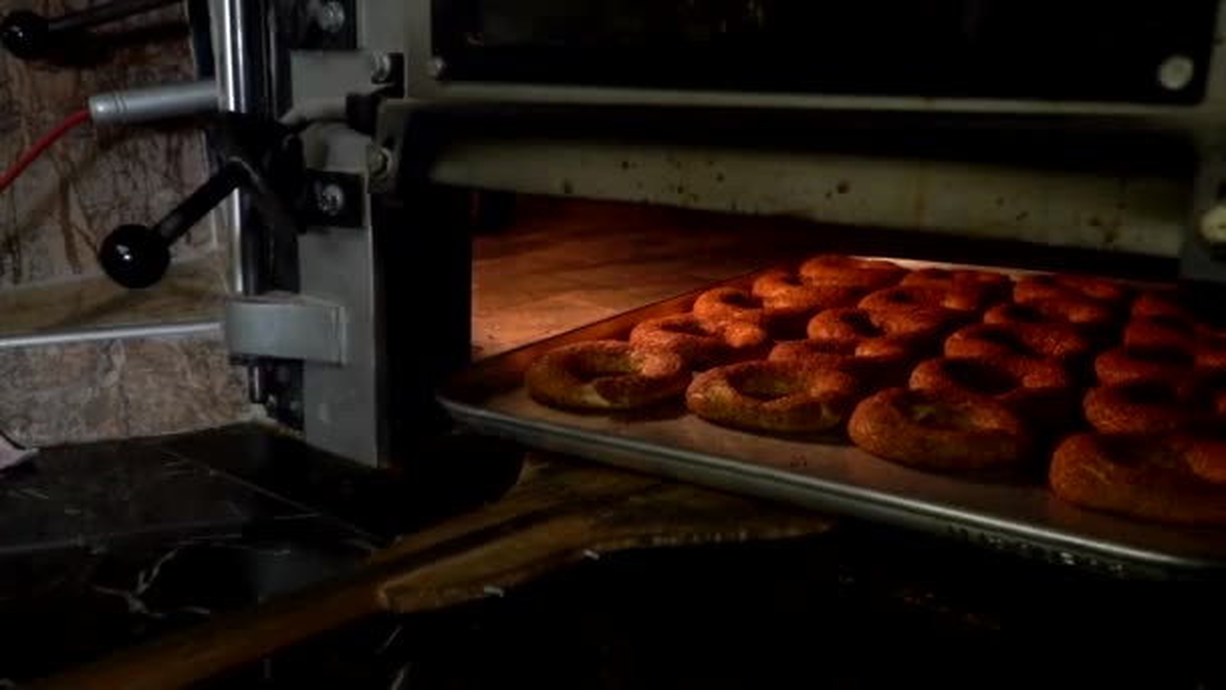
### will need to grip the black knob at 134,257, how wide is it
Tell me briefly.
The width of the black knob at 134,257 is 42 mm.

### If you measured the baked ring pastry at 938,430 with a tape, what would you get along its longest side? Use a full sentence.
Along its longest axis, the baked ring pastry at 938,430 measures 112 mm.

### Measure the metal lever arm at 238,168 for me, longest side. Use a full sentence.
Based on the photo, the length of the metal lever arm at 238,168 is estimated at 146 mm.

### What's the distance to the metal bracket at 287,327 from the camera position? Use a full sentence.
The camera is separated from the metal bracket at 287,327 by 1168 mm.

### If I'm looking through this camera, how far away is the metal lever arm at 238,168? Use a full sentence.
The metal lever arm at 238,168 appears at a camera distance of 1079 mm.

